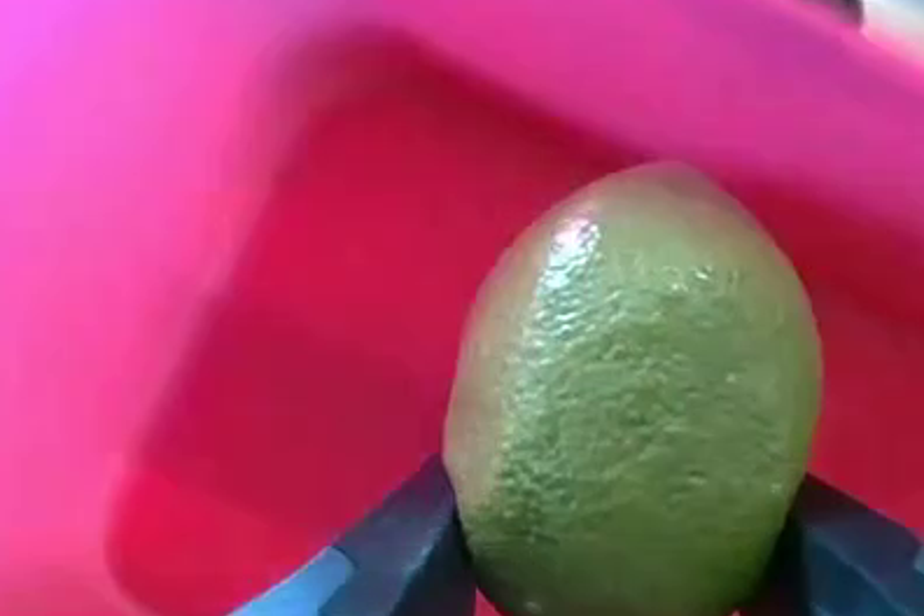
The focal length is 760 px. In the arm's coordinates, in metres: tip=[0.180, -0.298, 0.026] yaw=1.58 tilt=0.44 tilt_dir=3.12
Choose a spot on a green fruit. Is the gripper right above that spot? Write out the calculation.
Green fruit: pixel (635, 407)
Going straight down, the gripper lands at: (620, 479)
Gap right in the image ≈ -0.002 m
Gap up in the image ≈ 0.010 m
Image right, in the arm's axes = (cos(yaw), sin(yaw)) = (cos(1.58), sin(1.58)) = (-0.009, 1.000)
Image up, in the arm's axes = (-sin(yaw), cos(yaw)) = (-1.000, -0.009)
Move = gap right · image right + gap up · image up = -0.002 · (-0.009, 1.000) + 0.010 · (-1.000, -0.009) = (-0.010, -0.002) m
Goal = tip + move = (0.180, -0.298) + (-0.010, -0.002) = (0.170, -0.300) m
Distance to move = √((-0.010)² + (-0.002)²) = 0.010 m
Lined up (within 0.02 m)? 0.010 < 0.02, so yes
